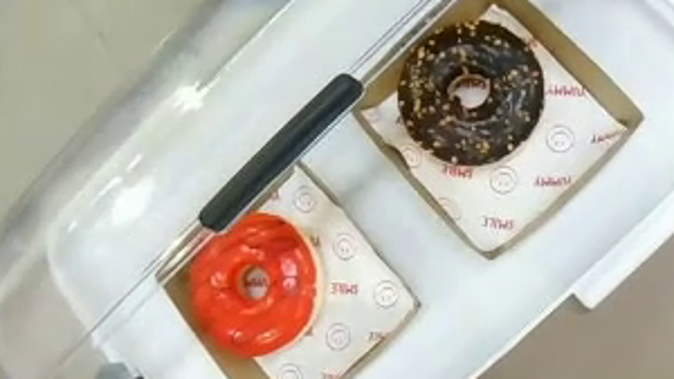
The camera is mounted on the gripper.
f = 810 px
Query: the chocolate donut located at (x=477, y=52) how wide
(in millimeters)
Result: About 90mm across.
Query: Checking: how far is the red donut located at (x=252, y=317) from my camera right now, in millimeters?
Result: Depth: 519mm.
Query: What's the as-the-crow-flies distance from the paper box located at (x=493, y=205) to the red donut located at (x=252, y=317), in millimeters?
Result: About 170mm, straight-line.
